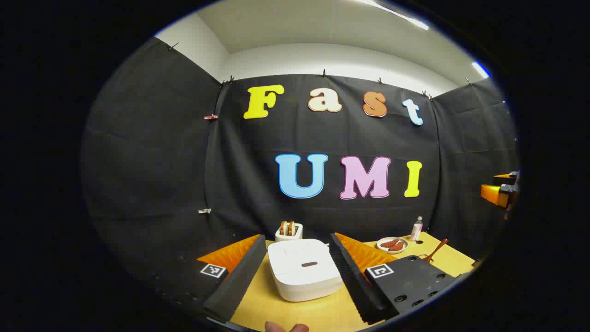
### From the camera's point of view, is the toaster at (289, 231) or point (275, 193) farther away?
Point (275, 193) is the more distant one.

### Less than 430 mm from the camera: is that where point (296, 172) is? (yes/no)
No

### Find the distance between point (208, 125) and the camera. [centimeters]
It's about 89.8 cm away.

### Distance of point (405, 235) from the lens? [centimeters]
I'd say 70.7 cm.

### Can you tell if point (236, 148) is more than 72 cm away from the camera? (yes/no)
Yes

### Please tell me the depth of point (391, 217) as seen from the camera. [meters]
I'd estimate 0.767 m.

